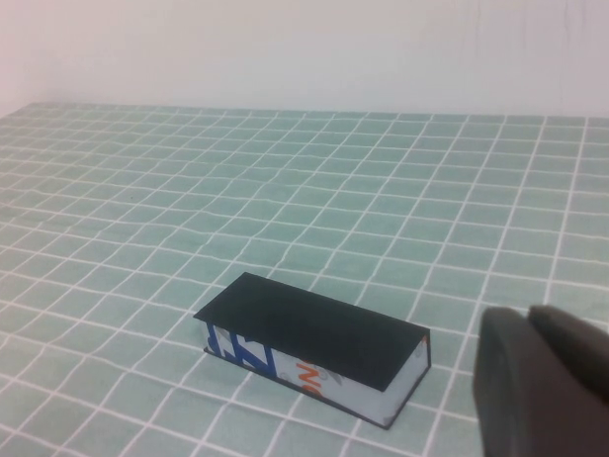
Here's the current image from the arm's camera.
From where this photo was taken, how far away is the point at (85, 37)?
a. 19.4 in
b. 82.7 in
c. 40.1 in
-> c.
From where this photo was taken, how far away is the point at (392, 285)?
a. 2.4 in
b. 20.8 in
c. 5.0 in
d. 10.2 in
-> b.
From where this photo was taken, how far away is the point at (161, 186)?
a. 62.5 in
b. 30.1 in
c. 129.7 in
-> b.
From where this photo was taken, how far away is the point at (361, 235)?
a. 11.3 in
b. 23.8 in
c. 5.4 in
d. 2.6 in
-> b.
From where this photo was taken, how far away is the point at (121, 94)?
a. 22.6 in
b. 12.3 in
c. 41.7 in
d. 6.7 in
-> c.
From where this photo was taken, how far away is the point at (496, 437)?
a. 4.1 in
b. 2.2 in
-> a.
